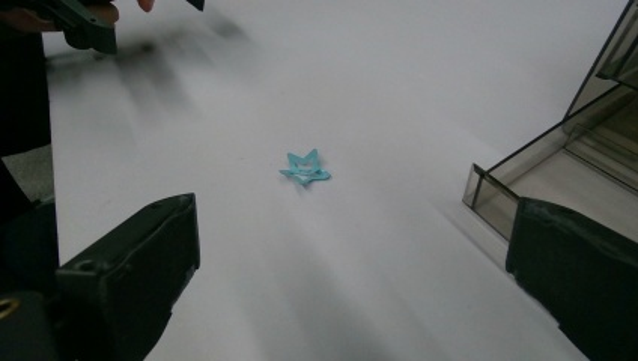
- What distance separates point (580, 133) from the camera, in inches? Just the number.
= 7.0
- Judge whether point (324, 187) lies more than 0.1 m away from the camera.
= Yes.
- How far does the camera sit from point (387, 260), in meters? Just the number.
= 0.155
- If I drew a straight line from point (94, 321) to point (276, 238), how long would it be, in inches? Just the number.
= 4.7
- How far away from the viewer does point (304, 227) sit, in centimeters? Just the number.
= 17.4
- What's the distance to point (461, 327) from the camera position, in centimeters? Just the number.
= 13.2
